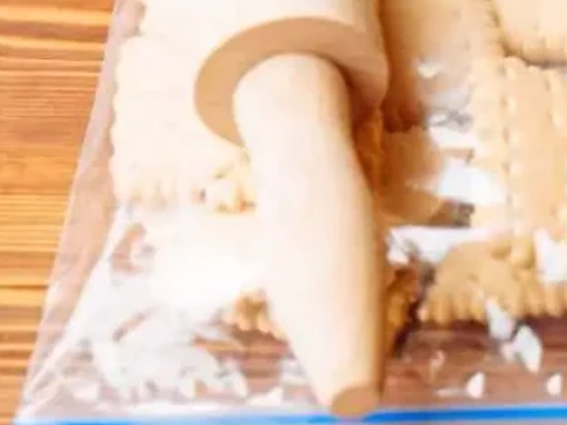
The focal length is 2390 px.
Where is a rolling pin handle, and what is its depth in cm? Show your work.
Pixel: (318, 227)
Endpoints: (283, 55), (351, 414)
Apparent span = sqrt((351 - 283)^2 + (414 - 55)^2) = 365 px
Actual span: about 7.5 cm
Distance from the camera = focal length * actual span / apparent span = 2390 * 7.5 / 365 = 49.1 cm
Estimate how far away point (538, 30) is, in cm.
54.6
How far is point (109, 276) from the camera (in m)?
0.525
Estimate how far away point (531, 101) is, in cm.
53.2
